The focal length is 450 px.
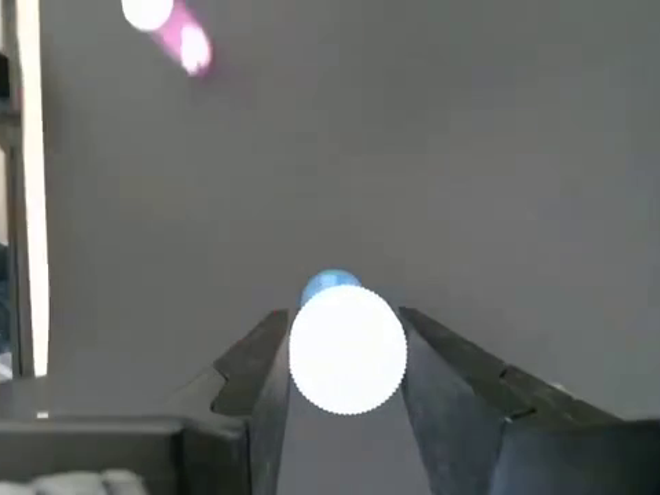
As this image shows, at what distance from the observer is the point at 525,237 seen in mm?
238

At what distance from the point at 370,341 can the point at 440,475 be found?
2.9cm

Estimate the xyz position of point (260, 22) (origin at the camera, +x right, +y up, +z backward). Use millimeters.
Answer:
(-44, 143, -280)

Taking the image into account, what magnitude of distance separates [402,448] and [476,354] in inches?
7.09

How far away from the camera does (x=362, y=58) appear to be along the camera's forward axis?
265 millimetres

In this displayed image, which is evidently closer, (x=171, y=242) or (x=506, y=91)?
(x=506, y=91)

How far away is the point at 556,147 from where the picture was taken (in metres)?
0.240

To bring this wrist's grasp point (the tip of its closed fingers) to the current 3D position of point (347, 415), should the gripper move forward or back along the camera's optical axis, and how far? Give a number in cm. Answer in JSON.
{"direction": "forward", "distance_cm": 13.5}

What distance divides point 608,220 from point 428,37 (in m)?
0.138

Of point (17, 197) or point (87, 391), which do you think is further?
point (17, 197)

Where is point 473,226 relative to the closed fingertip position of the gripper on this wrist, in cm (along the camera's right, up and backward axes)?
(7.4, 3.1, -13.4)

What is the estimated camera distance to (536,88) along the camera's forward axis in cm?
24.4

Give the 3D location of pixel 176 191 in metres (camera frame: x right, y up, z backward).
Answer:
(-0.099, 0.036, -0.280)

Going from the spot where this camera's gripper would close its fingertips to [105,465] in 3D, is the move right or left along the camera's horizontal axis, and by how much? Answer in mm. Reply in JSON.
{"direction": "left", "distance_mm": 20}

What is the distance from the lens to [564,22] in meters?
0.245

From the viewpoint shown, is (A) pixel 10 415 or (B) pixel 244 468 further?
(A) pixel 10 415

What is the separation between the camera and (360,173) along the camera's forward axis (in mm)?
258

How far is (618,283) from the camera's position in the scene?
0.227 meters

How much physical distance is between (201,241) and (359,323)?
195mm

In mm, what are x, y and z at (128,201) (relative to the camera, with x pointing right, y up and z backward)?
(-134, 31, -286)

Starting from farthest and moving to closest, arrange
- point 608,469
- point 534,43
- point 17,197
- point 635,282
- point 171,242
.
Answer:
point 17,197
point 171,242
point 534,43
point 635,282
point 608,469

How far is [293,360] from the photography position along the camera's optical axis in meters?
0.099

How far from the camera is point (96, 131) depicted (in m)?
0.296

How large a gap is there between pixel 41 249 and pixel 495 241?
292mm

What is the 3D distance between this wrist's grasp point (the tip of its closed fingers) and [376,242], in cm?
14.6

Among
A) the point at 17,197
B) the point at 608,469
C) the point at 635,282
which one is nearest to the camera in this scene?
the point at 608,469

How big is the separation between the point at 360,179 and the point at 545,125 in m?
0.100
